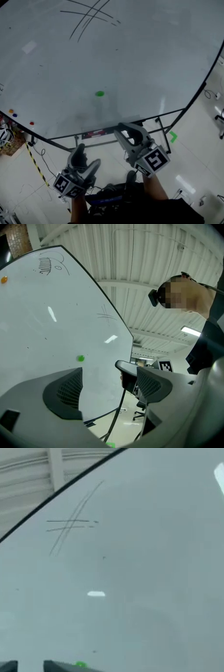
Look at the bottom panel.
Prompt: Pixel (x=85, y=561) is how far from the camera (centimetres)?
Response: It's roughly 30.3 cm from the lens.

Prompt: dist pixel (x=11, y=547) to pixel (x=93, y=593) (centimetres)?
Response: Approximately 34.0 cm.

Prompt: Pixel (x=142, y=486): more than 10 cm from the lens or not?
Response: Yep

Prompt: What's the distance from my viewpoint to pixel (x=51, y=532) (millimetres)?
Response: The camera is 369 mm from pixel (x=51, y=532).

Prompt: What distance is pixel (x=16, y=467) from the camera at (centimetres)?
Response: Approximately 115.6 cm.

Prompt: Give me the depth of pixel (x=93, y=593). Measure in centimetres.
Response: 27.1 cm from the camera.

